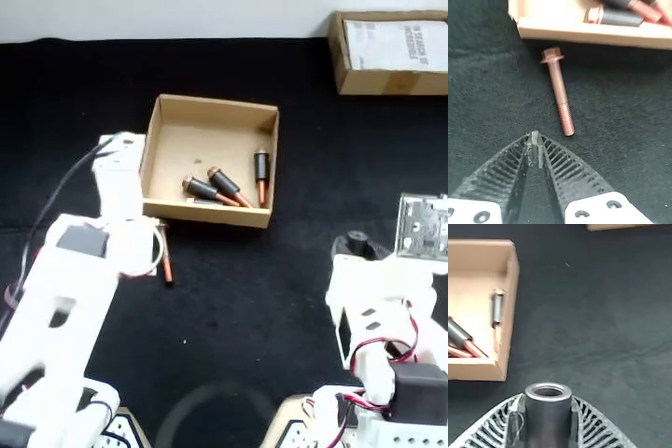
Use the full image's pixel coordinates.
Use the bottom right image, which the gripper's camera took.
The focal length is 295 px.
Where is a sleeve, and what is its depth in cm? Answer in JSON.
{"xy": [548, 434], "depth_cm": 12.1}
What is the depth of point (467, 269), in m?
0.372
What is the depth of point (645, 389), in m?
0.290
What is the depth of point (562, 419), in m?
0.120
